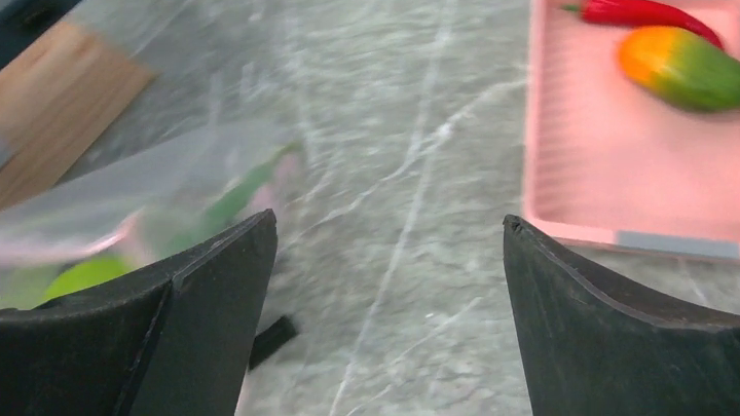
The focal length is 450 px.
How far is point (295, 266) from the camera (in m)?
0.43
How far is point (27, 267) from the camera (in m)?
0.19
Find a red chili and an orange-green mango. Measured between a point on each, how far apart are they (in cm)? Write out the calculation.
Red chili: pixel (643, 13), depth ≈ 45.3 cm
Orange-green mango: pixel (690, 69), depth ≈ 38.5 cm
Difference across the image ≈ 7.2 cm
Depth difference = 45.3 − 38.5 = 6.8 cm
Distance = √(difference across the image² + depth difference²) = √(7.2² + 6.8²) = 9.9 cm
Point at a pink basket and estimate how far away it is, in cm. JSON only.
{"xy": [618, 169], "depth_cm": 41.4}
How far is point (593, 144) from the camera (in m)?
0.43
